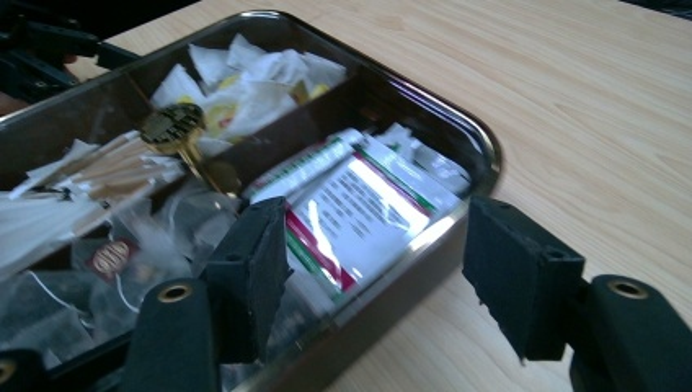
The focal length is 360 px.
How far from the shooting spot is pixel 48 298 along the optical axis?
0.16 metres

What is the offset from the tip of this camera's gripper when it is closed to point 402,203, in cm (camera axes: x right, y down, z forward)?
(1.8, -0.5, 5.4)

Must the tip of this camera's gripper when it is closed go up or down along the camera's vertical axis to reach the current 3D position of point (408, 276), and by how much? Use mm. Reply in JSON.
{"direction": "down", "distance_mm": 25}

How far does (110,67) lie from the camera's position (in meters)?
0.34

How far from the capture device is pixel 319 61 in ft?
0.85

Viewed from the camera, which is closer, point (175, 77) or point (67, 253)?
point (67, 253)

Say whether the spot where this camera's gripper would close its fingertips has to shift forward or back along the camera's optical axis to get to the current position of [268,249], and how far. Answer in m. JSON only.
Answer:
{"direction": "back", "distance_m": 0.029}

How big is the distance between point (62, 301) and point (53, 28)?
0.28 meters

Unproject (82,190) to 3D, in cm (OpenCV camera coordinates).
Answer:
(-14.6, -0.4, 19.6)

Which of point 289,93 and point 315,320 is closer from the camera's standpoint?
point 315,320

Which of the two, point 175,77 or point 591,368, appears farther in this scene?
point 175,77

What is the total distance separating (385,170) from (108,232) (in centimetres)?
14.5

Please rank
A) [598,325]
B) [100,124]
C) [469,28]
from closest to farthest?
[598,325]
[100,124]
[469,28]

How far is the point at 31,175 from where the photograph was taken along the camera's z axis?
25.0cm

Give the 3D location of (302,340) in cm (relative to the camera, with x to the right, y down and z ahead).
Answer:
(-1.5, 5.2, 12.7)

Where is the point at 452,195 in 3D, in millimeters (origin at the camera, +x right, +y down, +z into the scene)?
(48, -1, 159)

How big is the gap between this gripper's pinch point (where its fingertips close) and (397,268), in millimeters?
37

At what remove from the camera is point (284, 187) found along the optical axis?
0.630 feet

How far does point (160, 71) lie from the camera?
27.0 cm

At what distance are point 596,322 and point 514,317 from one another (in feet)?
0.06

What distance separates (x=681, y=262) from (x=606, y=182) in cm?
6.0

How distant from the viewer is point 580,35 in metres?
0.33

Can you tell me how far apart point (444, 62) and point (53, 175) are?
1.023 feet

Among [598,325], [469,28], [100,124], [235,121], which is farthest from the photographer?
[469,28]

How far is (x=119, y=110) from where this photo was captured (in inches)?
10.56

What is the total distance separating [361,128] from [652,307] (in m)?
0.22

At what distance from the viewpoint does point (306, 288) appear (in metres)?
0.15
